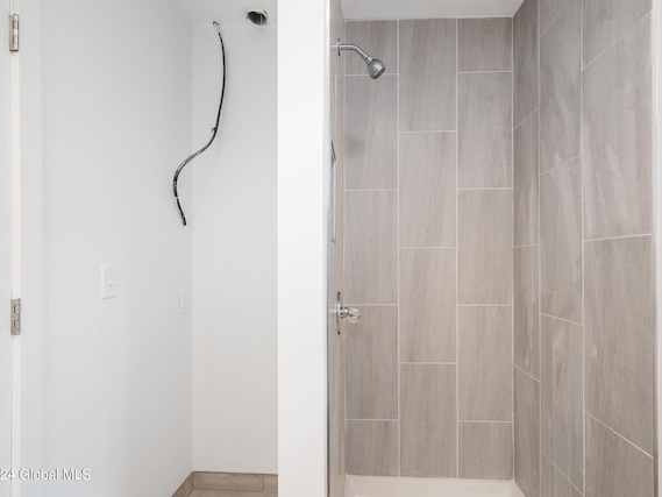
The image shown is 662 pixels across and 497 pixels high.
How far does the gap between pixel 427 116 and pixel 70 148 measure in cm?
154

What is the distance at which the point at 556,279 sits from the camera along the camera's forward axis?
154 cm

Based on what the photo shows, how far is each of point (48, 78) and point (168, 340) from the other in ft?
3.82

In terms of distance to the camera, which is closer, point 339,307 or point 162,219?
point 339,307

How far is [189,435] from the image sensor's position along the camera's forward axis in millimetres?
2139

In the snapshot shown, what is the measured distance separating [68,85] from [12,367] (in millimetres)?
872

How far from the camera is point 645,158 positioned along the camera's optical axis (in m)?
1.05

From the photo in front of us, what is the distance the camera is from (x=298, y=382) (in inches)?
38.9

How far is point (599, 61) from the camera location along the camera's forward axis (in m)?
1.24

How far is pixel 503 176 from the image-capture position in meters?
2.03

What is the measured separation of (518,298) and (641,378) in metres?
0.91

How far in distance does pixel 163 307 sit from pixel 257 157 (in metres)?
0.88

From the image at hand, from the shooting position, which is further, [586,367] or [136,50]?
[136,50]

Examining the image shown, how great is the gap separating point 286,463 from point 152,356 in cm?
107

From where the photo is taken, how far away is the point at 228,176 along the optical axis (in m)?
2.17

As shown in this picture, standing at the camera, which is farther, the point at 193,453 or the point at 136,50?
the point at 193,453

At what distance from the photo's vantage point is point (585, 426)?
4.35ft

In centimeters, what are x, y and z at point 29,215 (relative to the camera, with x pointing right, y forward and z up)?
(-84, 117, 9)

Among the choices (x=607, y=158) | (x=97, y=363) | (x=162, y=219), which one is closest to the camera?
(x=607, y=158)

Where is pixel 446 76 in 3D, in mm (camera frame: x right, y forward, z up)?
(579, 2046, 863)

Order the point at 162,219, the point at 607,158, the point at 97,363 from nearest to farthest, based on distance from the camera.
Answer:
the point at 607,158 < the point at 97,363 < the point at 162,219

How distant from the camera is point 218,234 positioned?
2.18 metres

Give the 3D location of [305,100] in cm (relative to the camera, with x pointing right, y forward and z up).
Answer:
(-6, 100, 36)
